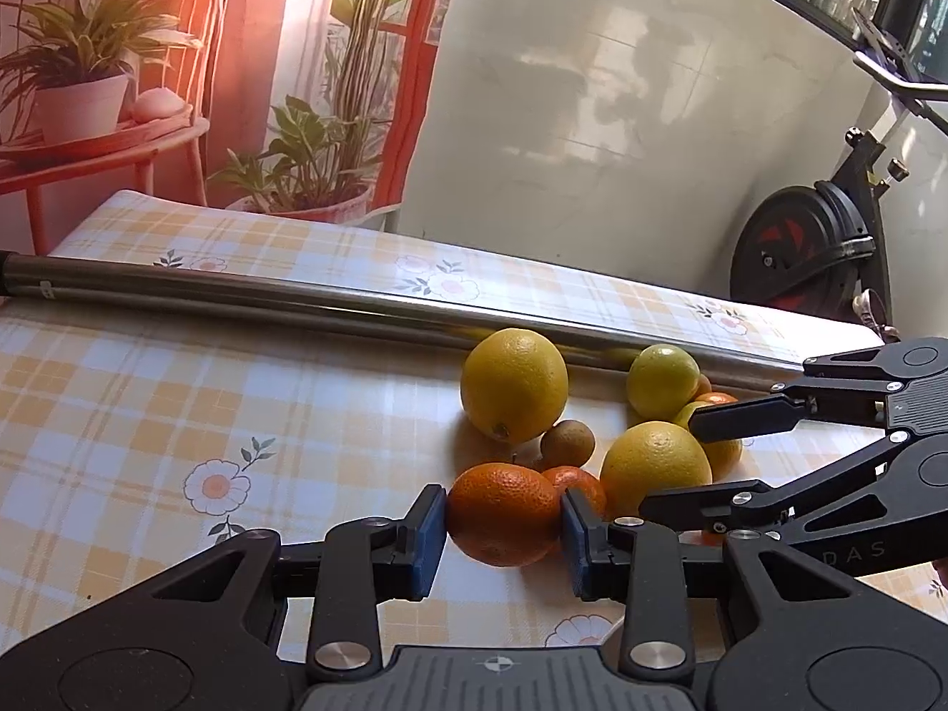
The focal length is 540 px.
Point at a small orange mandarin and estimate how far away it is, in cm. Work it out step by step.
Position in the image: (503, 514)
Edges: (501, 567), (505, 463)
Size in pixels = √((505 − 501)² + (567 − 463)²) = 104 px
Physical size ≈ 3.0 cm
Distance = focal length × physical size ÷ size in pixels = 540 × 3.0 ÷ 104 = 15.6 cm
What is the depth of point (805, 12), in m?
1.112
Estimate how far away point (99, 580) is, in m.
0.159
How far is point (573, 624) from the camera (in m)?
0.211
